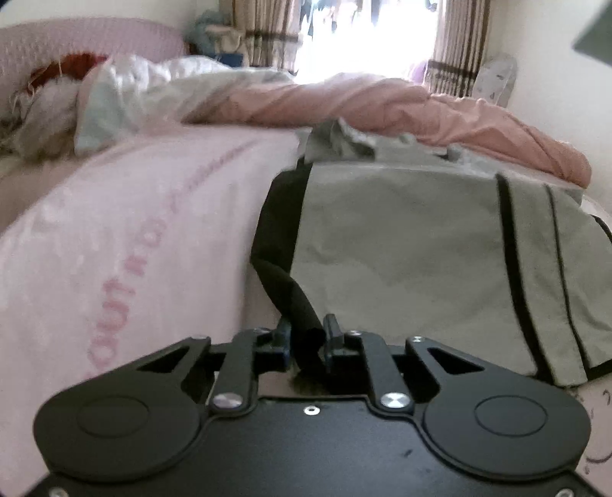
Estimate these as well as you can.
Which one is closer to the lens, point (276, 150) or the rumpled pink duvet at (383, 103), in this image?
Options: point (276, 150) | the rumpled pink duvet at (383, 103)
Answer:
point (276, 150)
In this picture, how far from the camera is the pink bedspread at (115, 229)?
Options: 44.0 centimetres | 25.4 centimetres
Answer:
25.4 centimetres
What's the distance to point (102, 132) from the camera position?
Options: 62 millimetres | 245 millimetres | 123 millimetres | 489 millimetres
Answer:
489 millimetres
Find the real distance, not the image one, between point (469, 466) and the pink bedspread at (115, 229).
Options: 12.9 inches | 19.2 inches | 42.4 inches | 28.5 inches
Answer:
12.9 inches
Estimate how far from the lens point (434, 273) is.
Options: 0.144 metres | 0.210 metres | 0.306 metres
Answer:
0.210 metres
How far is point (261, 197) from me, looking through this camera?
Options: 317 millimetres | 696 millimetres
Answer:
317 millimetres
